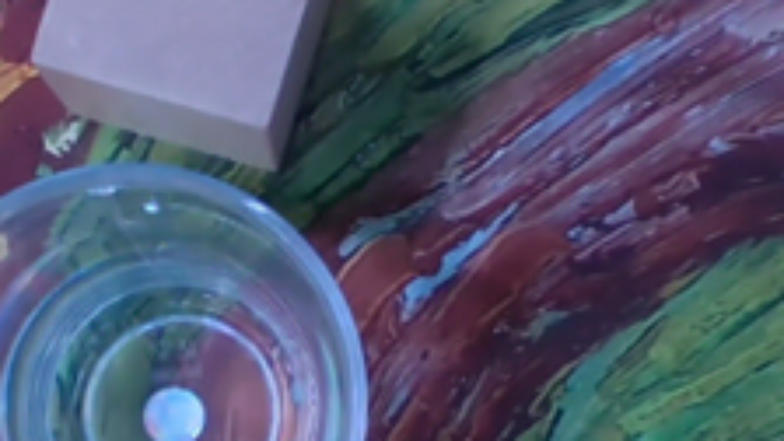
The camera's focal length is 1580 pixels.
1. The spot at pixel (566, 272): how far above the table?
0.0 cm
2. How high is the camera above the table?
42.3 cm
